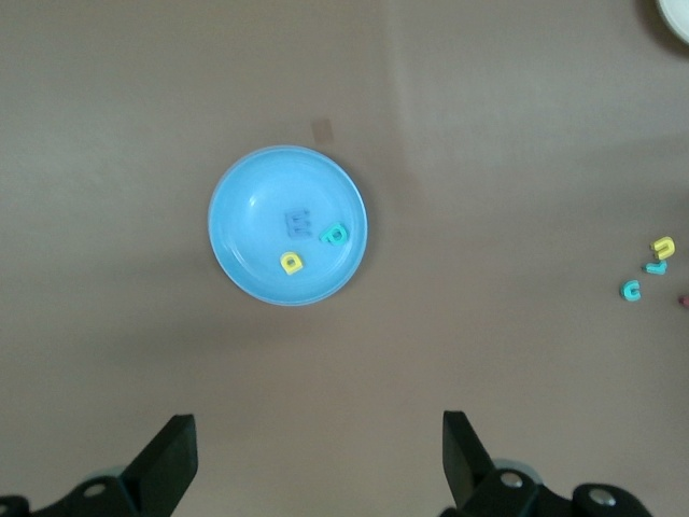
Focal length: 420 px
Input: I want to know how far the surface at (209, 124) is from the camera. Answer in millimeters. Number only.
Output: 520
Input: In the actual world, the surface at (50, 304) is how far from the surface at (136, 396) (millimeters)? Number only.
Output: 173
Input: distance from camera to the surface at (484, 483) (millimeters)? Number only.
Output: 106
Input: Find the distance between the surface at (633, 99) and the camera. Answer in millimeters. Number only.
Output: 517
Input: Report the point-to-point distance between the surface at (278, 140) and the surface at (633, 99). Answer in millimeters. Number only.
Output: 448
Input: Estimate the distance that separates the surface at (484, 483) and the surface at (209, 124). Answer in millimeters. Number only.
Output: 518
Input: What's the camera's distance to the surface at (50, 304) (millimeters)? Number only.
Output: 565
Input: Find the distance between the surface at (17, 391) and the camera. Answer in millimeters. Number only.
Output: 590
